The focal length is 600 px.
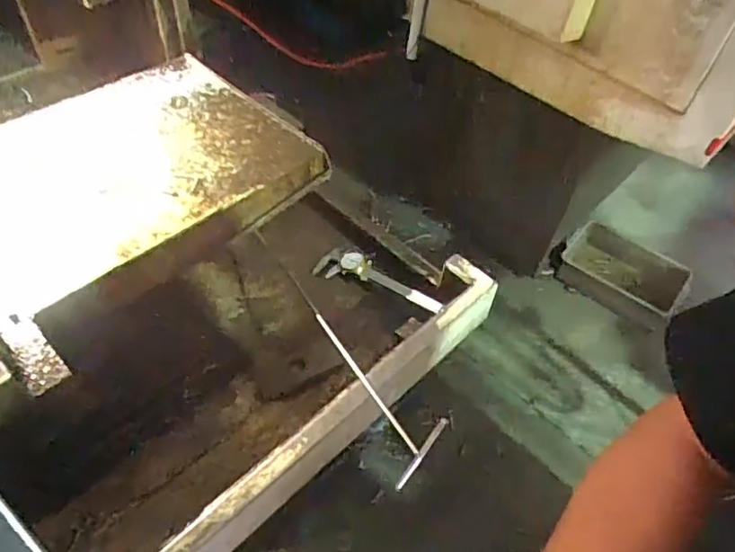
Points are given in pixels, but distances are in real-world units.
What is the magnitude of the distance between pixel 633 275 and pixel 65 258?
1655mm

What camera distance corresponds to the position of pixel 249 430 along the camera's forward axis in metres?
0.79

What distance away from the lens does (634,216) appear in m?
2.00

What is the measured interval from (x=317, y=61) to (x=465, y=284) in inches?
49.97

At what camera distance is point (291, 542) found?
1.27 m

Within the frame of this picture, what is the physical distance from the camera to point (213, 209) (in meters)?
0.72

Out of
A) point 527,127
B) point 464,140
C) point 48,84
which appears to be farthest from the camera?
point 464,140

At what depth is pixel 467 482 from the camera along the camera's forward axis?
1432mm

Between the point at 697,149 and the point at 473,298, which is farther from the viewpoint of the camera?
the point at 697,149

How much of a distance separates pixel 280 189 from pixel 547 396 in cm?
112.1

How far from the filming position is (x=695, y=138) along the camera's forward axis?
3.882 feet

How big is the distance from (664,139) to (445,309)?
686 millimetres

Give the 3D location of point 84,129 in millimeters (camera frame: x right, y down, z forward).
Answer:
(-365, -190, 781)

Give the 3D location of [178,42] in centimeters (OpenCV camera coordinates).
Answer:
(-31.5, -38.8, 100.6)

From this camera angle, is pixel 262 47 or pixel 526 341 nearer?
pixel 526 341

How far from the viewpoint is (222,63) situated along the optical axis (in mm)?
2099

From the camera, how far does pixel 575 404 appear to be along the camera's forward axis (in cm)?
161.2

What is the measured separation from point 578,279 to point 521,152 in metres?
0.40

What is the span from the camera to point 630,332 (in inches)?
66.93

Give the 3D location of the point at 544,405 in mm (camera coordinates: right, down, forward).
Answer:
(471, 342, 1606)

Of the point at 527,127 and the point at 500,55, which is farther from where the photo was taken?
the point at 527,127

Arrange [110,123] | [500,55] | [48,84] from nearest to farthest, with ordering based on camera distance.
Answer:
[110,123]
[48,84]
[500,55]

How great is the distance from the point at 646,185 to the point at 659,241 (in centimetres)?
23.8
